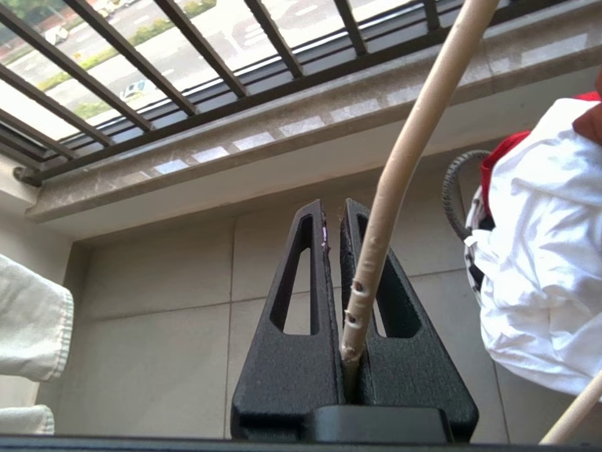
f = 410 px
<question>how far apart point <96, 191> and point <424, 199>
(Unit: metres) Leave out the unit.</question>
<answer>0.869</answer>
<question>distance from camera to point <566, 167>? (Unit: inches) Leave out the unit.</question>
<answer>18.0</answer>
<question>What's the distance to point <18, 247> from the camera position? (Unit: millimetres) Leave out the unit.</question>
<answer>1225</answer>
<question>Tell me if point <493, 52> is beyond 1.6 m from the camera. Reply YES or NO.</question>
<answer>NO.</answer>
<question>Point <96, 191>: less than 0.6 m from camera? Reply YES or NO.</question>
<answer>NO.</answer>
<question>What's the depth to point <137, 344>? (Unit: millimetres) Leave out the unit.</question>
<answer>1172</answer>
